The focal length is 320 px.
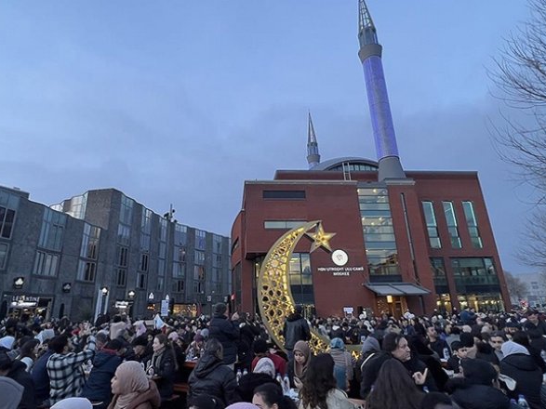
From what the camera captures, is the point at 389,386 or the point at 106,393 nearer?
the point at 389,386

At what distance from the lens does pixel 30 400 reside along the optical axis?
4.07 metres

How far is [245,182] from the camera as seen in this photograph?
36.6 metres

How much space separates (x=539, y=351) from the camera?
305 inches

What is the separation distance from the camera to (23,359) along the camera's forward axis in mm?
5748

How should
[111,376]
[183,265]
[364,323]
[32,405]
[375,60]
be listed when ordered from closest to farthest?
[32,405]
[111,376]
[364,323]
[375,60]
[183,265]

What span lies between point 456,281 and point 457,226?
6.60 meters

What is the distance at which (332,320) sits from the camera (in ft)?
72.4

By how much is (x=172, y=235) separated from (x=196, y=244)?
6281 mm

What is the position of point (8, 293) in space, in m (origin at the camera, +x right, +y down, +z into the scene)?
(-22.67, 7.62, 26.07)

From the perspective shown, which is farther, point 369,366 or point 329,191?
point 329,191

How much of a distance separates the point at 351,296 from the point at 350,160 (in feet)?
85.8

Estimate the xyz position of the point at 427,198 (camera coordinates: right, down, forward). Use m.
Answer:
(18.73, -0.74, 40.83)

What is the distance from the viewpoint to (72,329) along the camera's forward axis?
1234cm

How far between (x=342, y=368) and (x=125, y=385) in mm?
3517

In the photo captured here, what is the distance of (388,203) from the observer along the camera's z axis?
38.1 m

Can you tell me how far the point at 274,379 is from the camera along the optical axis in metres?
4.60

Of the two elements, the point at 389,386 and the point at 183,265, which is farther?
the point at 183,265

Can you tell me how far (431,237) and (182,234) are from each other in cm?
3981

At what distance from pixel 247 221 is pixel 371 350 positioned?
95.8ft

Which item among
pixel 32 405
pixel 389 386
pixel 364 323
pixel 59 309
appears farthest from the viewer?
pixel 59 309

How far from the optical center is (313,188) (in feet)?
121

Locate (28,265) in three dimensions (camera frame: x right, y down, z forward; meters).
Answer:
(-22.70, 5.65, 28.31)
